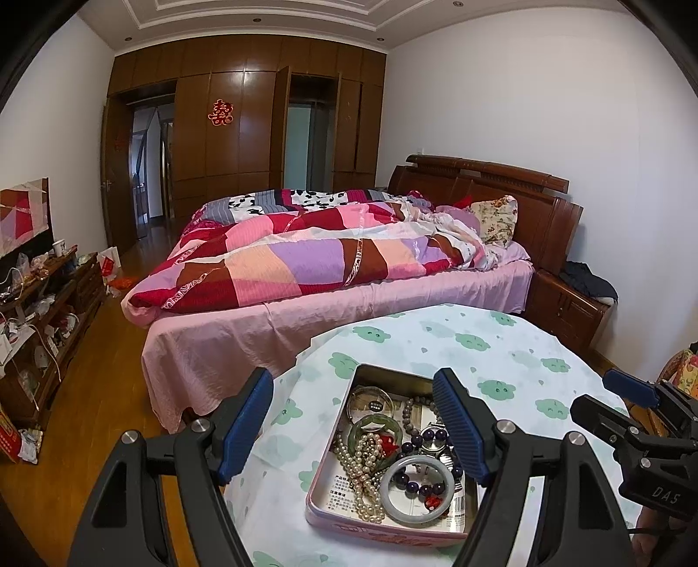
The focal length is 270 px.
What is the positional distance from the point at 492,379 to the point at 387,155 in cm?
338.8

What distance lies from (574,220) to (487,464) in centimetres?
180.8

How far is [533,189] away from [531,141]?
0.44 m

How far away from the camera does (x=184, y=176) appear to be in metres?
2.34

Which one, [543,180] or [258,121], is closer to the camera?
[543,180]

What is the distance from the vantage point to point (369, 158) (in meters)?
3.25

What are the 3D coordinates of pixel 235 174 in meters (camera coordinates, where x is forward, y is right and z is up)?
(2.632, -1.337, 1.447)

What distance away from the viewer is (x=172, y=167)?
7.292 ft

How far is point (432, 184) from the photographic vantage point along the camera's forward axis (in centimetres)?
223.3

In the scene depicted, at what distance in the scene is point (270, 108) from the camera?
95.70 inches

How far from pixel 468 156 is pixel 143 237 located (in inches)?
167.94

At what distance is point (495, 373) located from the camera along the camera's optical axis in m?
0.39

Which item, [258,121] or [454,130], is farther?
[258,121]

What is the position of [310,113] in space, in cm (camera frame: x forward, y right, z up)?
(326.0, -61.1, 279.7)

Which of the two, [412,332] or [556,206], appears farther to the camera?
[556,206]

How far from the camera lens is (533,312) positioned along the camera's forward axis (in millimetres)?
1378

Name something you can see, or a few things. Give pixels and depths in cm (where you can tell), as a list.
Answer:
- pearl necklace [364,471]
- silver bangle [371,401]
- pink tin box [327,462]
- green bangle [374,430]
- bed [349,262]: 94.8 cm
- cloud-print cloth [524,349]: 43.9 cm

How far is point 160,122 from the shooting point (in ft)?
8.34
